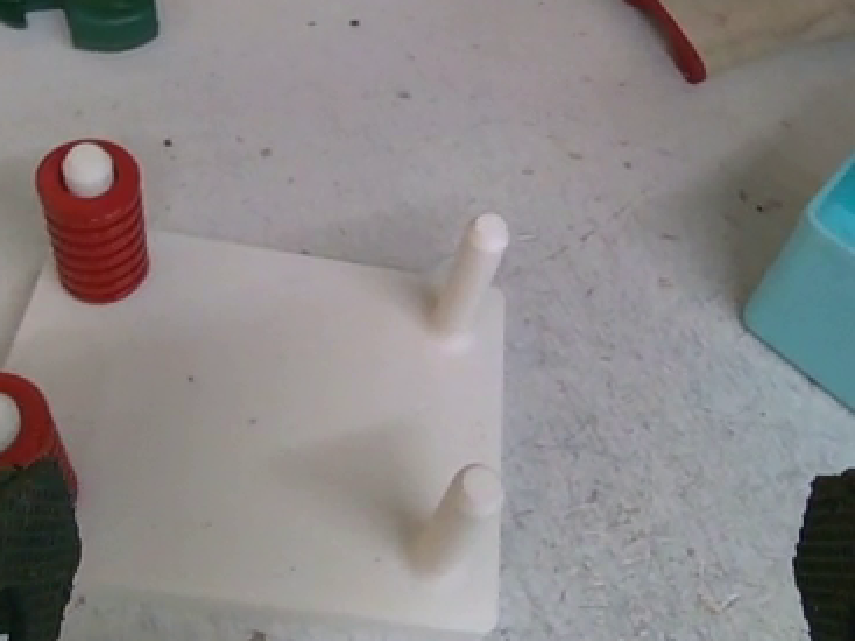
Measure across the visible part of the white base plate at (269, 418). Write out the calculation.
Actual span ≈ 11.5 cm
Edge pixels: (234, 603), (287, 255)
Span in pixels = sqrt((287 - 234)^2 + (603 - 255)^2) = 352 px
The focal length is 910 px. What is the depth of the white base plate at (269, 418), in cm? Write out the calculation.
Depth = focal length * actual span / span in pixels = 910 * 11.5 / 352 = 29.7 cm
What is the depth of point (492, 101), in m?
0.412
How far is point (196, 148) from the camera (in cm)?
36.2
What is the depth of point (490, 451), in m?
0.295
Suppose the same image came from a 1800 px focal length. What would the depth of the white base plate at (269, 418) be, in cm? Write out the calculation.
Depth = focal length * actual span / span in pixels = 1800 * 11.5 / 352 = 58.8 cm
